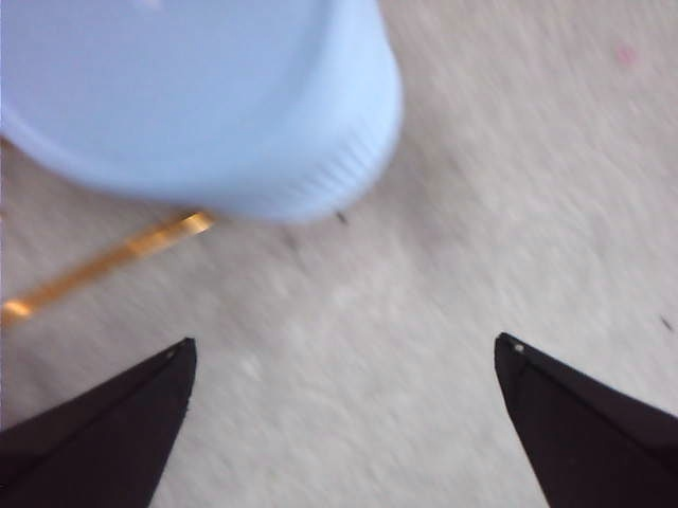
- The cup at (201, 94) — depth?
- About 8.1 cm.
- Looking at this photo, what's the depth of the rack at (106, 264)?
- About 20.1 cm.
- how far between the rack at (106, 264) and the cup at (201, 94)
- About 14.4 cm.
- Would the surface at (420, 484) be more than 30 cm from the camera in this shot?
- No.
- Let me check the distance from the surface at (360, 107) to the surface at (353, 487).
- About 16.4 cm.
